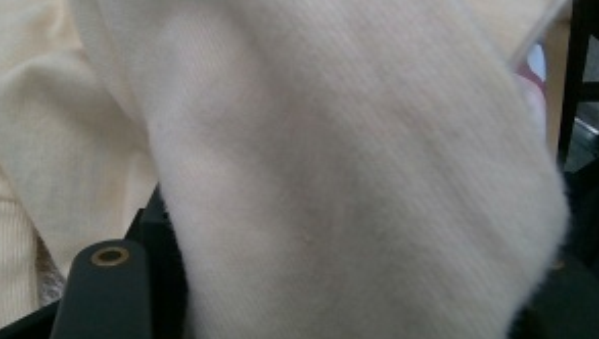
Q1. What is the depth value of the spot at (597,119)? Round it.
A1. approx. 134cm

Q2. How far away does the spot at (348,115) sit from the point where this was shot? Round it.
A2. approx. 6cm

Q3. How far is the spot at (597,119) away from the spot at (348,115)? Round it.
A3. approx. 153cm

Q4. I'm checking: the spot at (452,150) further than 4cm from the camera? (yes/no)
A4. yes

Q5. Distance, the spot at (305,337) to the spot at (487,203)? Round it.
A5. approx. 3cm

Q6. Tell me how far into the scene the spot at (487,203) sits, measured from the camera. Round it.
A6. approx. 6cm

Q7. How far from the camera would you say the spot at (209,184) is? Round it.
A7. approx. 7cm

